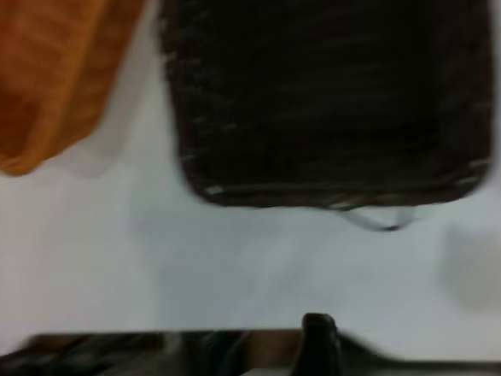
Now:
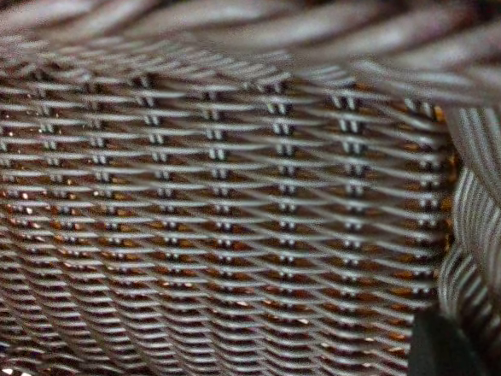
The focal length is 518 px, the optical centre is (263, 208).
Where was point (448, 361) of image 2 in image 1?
on the gripper
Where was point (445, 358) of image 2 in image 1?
on the gripper
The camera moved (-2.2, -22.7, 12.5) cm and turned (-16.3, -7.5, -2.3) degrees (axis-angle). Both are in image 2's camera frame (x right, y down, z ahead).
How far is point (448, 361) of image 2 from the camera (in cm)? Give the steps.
Same point in image 1: it moves with the camera, so can't triangulate
Estimated depth ≈ 9.9 cm
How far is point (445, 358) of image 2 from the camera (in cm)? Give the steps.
Same point in image 1: it moves with the camera, so can't triangulate
Estimated depth ≈ 10.0 cm
